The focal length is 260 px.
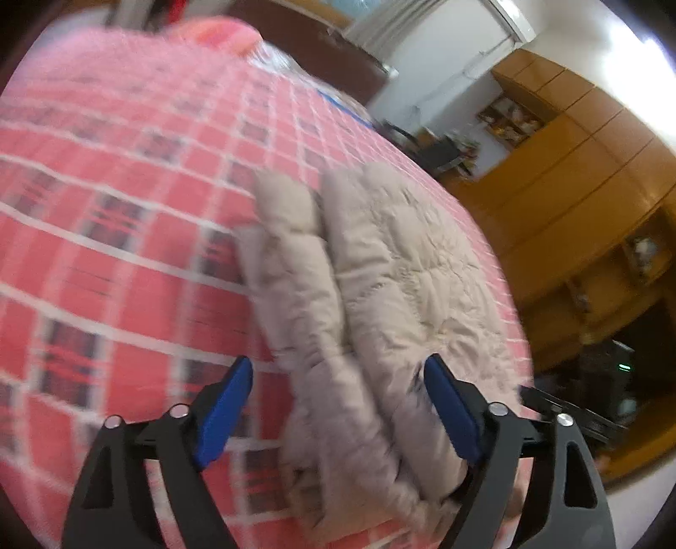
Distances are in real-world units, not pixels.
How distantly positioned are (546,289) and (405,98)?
2.257 m

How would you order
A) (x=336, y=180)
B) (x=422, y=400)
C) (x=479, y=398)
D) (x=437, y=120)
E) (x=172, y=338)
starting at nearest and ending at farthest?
(x=479, y=398)
(x=422, y=400)
(x=172, y=338)
(x=336, y=180)
(x=437, y=120)

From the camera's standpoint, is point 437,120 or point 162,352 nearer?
point 162,352

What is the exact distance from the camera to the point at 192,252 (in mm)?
158

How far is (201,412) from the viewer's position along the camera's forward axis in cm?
7.0

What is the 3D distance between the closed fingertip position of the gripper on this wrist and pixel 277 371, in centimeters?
5.1

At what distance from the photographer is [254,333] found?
6.34 inches

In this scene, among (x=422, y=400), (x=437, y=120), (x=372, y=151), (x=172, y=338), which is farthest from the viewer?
(x=437, y=120)

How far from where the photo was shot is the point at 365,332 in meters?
0.118

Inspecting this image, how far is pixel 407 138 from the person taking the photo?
2207 mm

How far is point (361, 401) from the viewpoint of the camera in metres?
0.104

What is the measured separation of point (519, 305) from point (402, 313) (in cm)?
169.8

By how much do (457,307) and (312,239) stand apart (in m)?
0.107

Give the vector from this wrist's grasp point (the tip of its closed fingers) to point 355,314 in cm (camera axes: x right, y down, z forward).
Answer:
(0.9, -2.2, -0.7)

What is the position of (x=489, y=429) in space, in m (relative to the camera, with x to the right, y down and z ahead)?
(0.049, 0.046, 0.066)

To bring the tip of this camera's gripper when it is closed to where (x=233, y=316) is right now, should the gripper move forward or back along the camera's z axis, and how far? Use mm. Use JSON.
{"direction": "forward", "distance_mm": 27}

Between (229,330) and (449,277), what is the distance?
15.2 centimetres

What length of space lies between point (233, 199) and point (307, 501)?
0.231 meters

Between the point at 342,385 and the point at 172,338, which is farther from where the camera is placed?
the point at 172,338

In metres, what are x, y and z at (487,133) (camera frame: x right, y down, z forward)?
(1.714, -1.774, 2.225)

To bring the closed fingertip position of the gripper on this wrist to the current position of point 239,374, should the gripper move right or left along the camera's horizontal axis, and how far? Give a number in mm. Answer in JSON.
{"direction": "left", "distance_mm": 40}

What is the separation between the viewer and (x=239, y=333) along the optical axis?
0.155 meters

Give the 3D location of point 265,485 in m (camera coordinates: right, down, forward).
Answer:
(-0.042, 0.115, 0.116)

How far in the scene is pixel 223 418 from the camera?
3.02 inches

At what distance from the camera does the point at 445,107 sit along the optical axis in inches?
86.17

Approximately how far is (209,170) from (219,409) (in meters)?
0.204

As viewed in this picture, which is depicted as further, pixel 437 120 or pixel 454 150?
pixel 437 120
